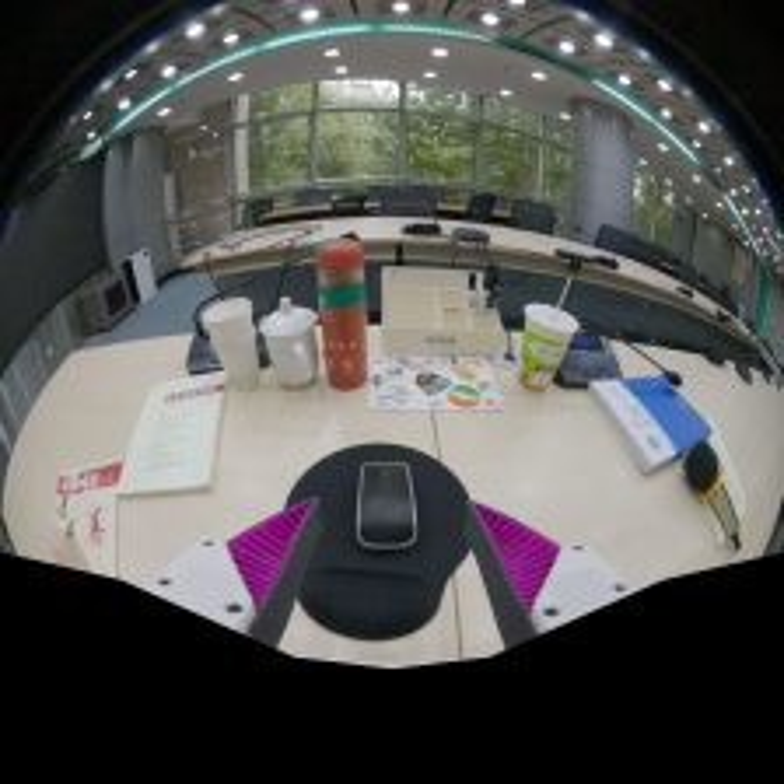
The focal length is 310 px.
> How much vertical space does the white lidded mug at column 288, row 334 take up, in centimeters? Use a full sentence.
In this pose, the height of the white lidded mug at column 288, row 334 is 12.1 cm.
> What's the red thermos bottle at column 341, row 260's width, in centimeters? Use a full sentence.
The estimated width of the red thermos bottle at column 341, row 260 is 5.9 cm.
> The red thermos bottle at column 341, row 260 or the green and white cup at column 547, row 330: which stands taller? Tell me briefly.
The one that's taller is the red thermos bottle.
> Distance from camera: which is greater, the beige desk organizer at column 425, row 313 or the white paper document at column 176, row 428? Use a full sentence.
Comparing how far the beige desk organizer at column 425, row 313 and the white paper document at column 176, row 428 are from the camera, the farther is the beige desk organizer.
